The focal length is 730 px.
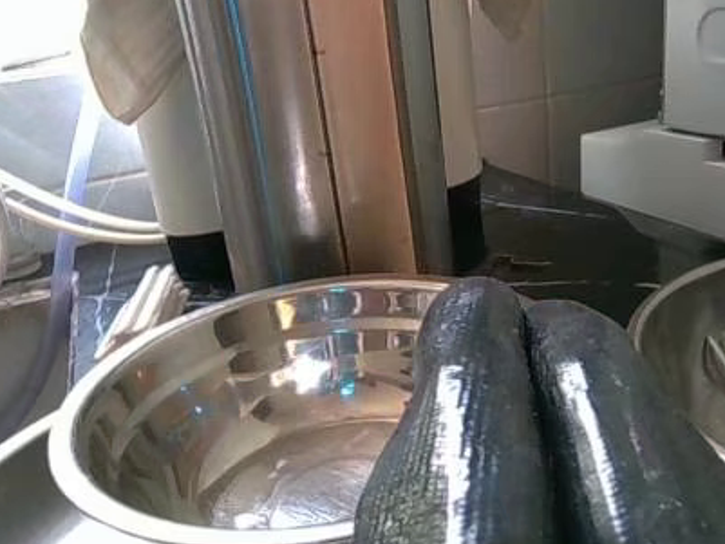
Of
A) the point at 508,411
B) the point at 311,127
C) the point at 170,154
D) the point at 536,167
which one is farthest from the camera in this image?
the point at 536,167

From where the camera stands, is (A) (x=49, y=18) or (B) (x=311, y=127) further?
(A) (x=49, y=18)

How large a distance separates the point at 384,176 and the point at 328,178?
0.083 feet

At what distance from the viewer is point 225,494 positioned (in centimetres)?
22.5

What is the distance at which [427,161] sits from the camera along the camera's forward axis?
0.337 meters

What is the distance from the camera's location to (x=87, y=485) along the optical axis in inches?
6.71

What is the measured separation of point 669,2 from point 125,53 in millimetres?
344

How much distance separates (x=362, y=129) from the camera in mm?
322

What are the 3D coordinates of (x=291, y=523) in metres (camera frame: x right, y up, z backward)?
(-0.020, -0.073, -0.211)

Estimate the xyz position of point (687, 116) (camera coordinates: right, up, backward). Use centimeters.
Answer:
(22.1, 10.6, -47.8)

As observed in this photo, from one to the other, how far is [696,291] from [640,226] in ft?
0.617

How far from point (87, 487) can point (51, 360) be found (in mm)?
367

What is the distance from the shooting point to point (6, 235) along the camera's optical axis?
404mm

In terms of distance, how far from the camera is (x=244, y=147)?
331mm

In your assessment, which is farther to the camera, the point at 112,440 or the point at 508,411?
the point at 112,440

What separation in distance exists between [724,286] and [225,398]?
0.191 metres

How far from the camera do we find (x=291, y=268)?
347 mm

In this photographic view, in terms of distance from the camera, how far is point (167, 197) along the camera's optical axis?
1.441 ft

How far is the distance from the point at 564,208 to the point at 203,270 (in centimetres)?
24.7

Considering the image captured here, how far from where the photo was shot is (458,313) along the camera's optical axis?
3.30 inches

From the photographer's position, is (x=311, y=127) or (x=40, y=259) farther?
(x=40, y=259)

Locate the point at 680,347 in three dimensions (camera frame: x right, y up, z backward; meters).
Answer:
(0.114, -0.027, -0.250)

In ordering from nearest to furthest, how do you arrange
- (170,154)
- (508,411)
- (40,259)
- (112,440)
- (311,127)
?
(508,411)
(112,440)
(311,127)
(170,154)
(40,259)
